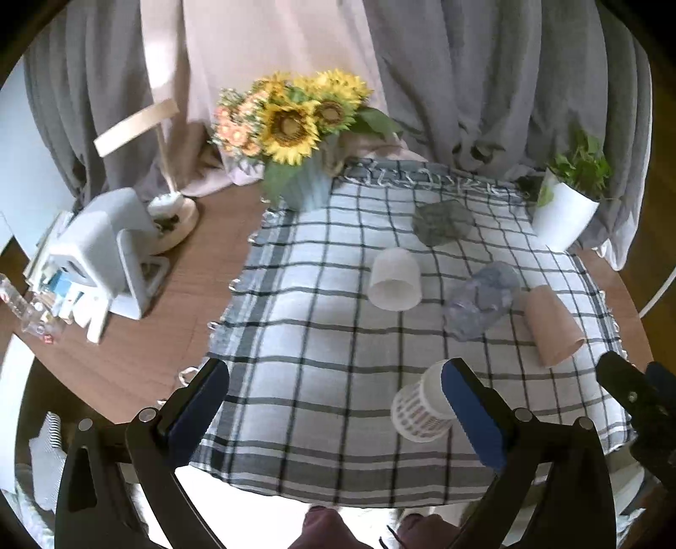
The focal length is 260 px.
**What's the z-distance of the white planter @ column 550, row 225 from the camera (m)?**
0.394 m.

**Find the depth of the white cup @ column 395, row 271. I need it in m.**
0.306 m.

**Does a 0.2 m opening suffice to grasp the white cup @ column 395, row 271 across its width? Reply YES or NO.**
YES.

